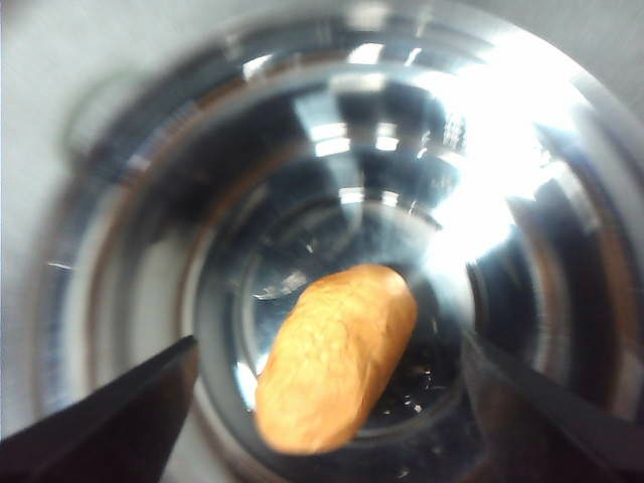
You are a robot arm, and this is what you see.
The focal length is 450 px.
How wide does the hand have to open to take the orange-brown potato?
~4.9cm
Range to the orange-brown potato?
~17.7cm
Need the orange-brown potato's length.
~8.4cm
